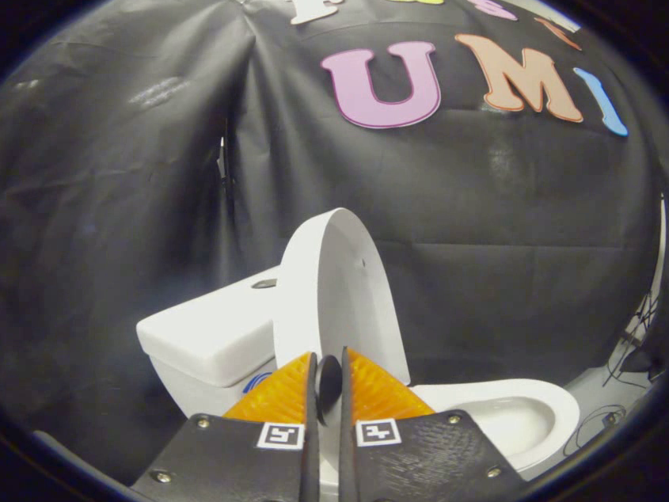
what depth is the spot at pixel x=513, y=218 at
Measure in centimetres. 51.8 centimetres
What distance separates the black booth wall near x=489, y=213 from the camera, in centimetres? 53.7 centimetres
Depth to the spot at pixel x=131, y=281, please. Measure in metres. 0.405 metres
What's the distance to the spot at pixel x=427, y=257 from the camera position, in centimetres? 60.0 centimetres
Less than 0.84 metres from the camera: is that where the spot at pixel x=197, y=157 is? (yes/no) yes
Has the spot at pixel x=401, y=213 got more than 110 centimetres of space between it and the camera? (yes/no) no
